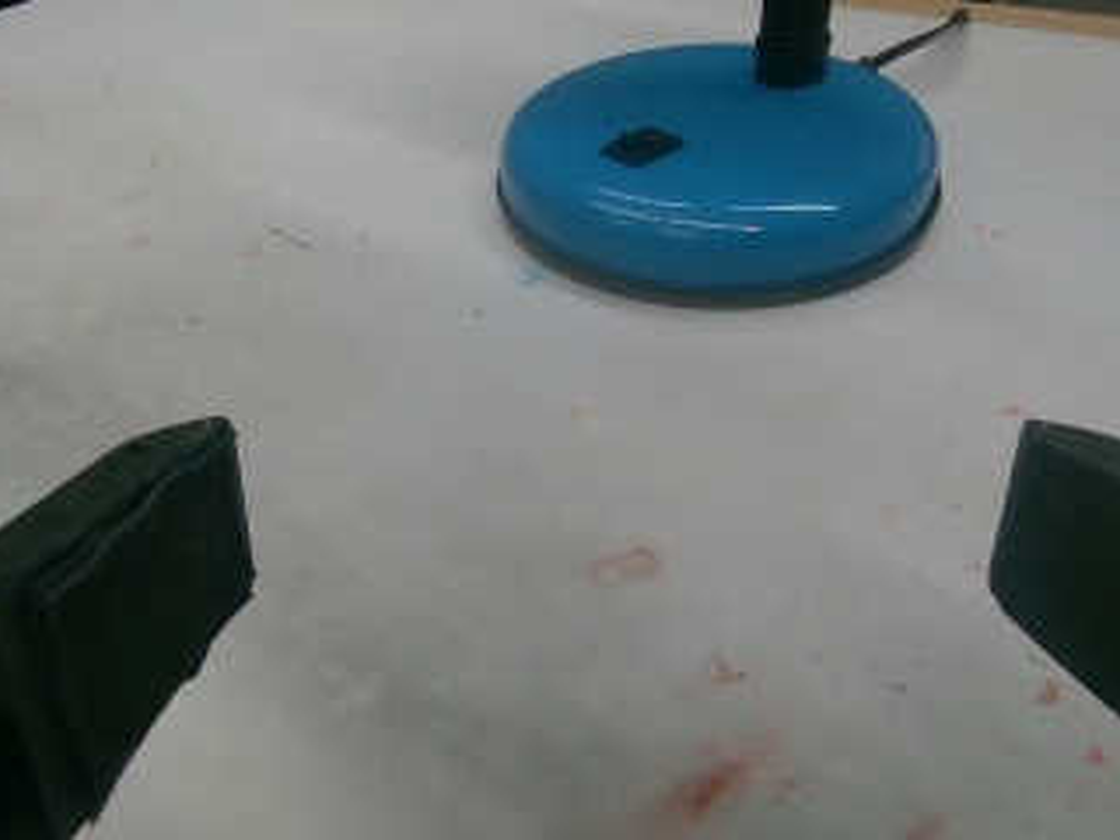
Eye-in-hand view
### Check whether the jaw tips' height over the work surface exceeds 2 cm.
yes

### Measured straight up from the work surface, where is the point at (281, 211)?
The point at (281, 211) is 0 cm above the work surface.

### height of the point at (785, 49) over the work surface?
Measured up from the work surface, the point at (785, 49) is at 4 cm.

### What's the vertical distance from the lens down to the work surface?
The camera is 13 cm above the work surface.

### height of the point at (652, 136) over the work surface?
Measured up from the work surface, the point at (652, 136) is at 3 cm.

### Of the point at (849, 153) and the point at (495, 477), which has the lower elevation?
The one that's lower is the point at (495, 477).

